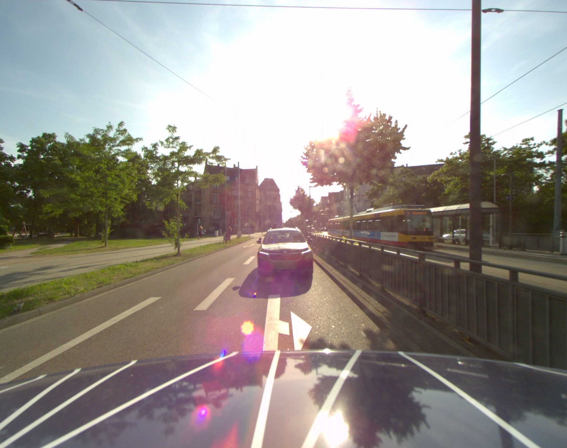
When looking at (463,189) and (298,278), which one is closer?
(298,278)

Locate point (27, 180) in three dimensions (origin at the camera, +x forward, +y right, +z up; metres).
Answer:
(24.82, -26.97, 4.56)

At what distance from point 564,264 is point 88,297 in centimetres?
1629

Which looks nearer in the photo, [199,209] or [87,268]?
[87,268]

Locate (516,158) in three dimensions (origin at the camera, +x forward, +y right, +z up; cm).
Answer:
(2764, 2613, 733)

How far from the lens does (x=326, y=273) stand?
7885mm

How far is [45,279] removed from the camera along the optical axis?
755 cm

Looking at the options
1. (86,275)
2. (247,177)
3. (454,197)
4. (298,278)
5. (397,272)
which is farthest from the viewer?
(247,177)

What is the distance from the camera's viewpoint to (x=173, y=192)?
1257 cm

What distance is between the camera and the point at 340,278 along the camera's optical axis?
697 centimetres

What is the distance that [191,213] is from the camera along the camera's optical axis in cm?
7121

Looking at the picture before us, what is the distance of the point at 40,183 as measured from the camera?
26.7 meters

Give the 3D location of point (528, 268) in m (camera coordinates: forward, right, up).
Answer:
(10.05, 10.12, -1.84)

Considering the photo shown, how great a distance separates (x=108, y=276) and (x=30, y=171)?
93.3ft

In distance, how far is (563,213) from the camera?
880 inches

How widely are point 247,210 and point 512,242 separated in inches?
2081

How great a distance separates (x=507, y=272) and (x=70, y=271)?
53.8 feet

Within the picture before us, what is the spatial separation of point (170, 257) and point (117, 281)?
5.64m

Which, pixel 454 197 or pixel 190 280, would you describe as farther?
pixel 454 197

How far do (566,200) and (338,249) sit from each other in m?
27.8

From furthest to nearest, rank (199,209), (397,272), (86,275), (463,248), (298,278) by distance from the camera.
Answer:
1. (199,209)
2. (463,248)
3. (86,275)
4. (298,278)
5. (397,272)

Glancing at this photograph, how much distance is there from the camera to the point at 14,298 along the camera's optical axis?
211 inches

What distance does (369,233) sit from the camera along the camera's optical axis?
74.3 feet
